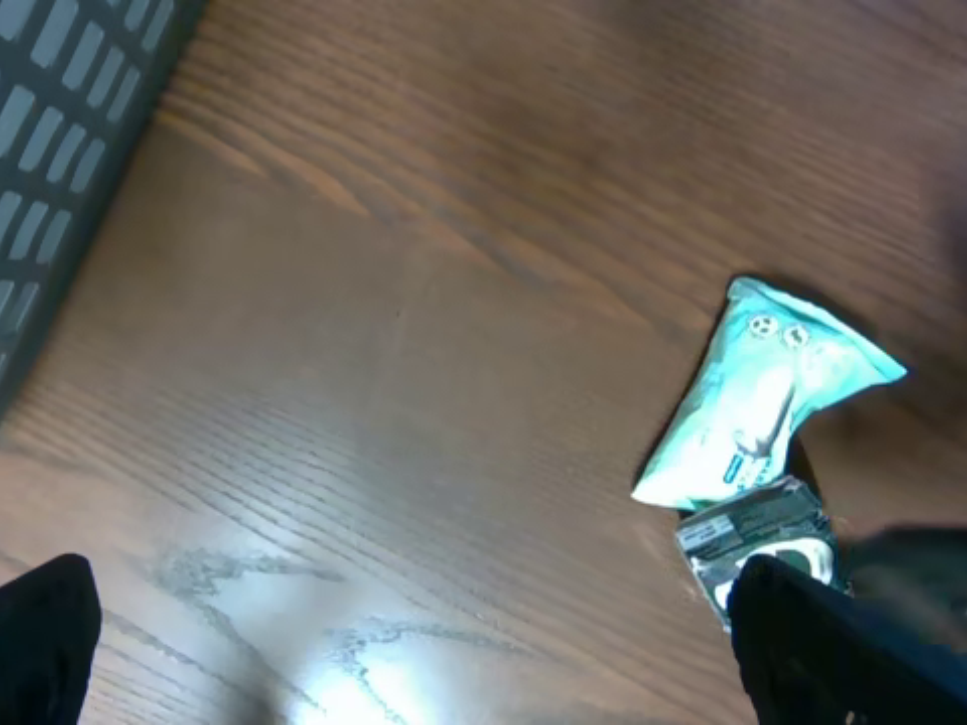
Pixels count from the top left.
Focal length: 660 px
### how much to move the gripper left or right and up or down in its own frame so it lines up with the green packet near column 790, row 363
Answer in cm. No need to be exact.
It's 18 cm to the right and 6 cm down in the gripper's frame.

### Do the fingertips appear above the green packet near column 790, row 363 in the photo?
No.

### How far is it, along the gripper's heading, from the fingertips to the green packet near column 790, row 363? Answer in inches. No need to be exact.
Around 8 in to go.

